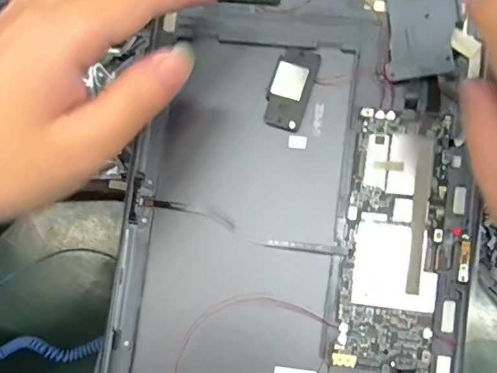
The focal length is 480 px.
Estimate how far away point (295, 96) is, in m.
0.234
